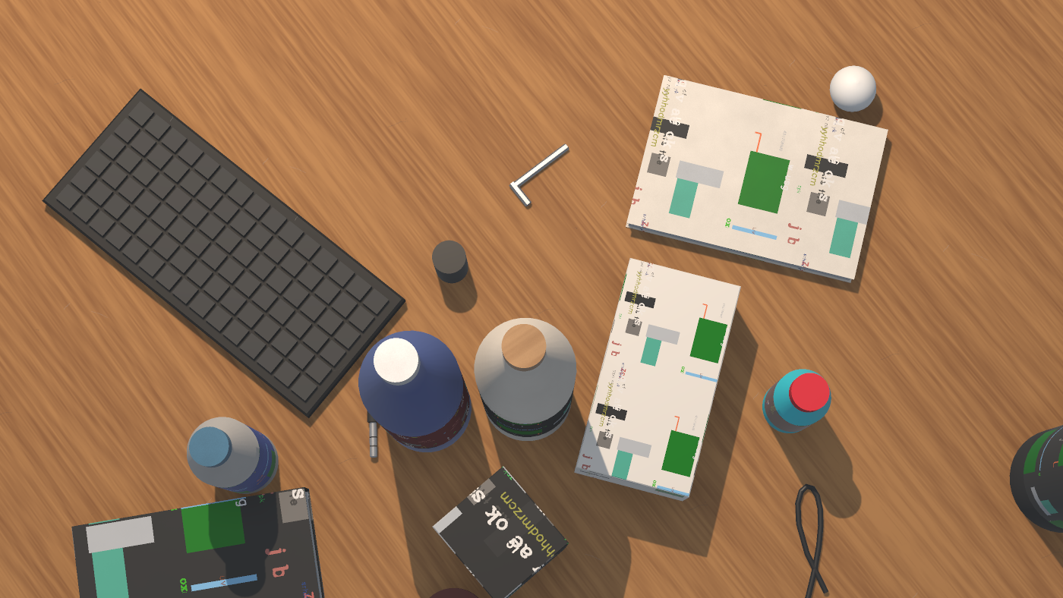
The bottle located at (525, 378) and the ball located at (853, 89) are 0.45 meters apart.
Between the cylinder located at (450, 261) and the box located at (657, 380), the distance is 0.20 meters.
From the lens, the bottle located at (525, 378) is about 1.13 meters away.
